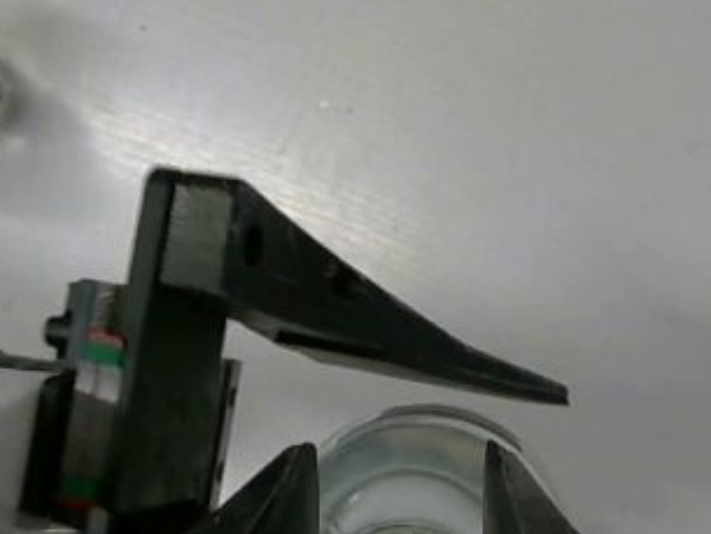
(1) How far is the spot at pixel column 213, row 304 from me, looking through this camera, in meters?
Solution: 0.173
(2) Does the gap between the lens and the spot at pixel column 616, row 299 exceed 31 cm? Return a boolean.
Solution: true
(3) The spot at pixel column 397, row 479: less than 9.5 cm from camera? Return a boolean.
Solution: false
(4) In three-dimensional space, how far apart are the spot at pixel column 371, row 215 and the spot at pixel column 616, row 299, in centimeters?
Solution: 13.3
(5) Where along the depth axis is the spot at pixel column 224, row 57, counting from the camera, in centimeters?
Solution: 51.1
